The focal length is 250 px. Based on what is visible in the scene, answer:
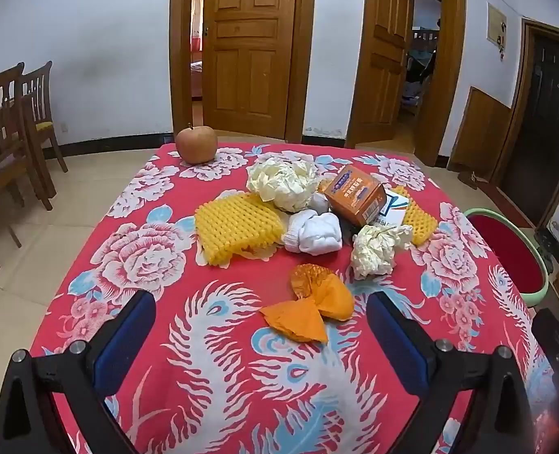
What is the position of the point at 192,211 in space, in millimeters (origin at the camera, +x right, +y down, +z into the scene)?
(-104, -18, 290)

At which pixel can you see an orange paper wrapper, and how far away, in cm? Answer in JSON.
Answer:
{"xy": [310, 305], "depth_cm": 18.4}

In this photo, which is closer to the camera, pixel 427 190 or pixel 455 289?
pixel 455 289

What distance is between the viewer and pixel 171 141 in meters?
1.734

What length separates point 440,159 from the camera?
78.70 inches

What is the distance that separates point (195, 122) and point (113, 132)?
0.828 metres

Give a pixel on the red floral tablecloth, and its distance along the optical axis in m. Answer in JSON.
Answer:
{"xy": [225, 379], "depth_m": 0.146}

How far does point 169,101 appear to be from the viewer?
1533mm

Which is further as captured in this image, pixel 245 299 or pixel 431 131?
pixel 431 131

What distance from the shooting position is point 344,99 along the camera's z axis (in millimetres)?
1636

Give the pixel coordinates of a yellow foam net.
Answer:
[236,226]

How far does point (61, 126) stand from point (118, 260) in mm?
2321

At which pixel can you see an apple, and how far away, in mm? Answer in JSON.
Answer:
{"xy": [196, 144], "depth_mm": 360}

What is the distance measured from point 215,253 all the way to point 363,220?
0.148 m

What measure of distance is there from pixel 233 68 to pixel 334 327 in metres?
2.113

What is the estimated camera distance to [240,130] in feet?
6.741

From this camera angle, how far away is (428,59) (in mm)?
2613

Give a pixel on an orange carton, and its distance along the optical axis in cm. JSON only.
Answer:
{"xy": [355, 195], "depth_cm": 24.0}

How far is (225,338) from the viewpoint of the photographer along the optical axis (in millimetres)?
171

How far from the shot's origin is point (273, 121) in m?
1.935

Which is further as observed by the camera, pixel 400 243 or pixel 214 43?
pixel 214 43

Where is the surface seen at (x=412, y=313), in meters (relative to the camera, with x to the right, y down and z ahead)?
(0.125, 0.080, 0.200)
